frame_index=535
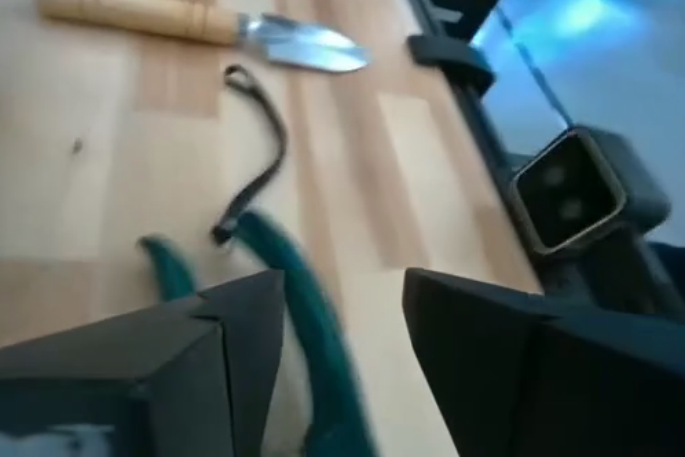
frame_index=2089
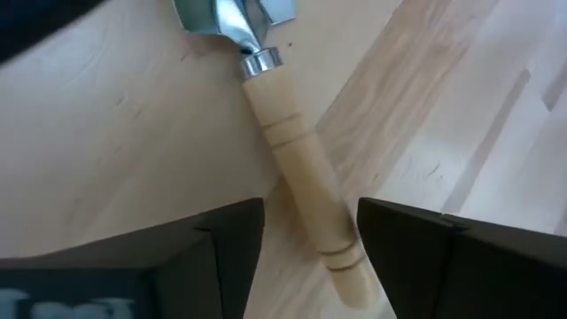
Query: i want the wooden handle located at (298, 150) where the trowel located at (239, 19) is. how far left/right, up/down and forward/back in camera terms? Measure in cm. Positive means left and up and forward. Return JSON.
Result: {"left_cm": 1.9, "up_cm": 4.2, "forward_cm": -1.0}
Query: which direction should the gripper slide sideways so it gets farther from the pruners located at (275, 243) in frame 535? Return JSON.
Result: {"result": "right"}
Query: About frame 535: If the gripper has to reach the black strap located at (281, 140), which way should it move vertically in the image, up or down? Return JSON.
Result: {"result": "up"}
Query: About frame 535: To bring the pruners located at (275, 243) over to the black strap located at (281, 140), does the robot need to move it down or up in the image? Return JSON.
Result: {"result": "up"}
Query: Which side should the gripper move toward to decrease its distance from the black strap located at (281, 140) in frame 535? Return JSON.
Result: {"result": "left"}
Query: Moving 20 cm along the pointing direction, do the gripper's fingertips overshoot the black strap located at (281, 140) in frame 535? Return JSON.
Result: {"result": true}
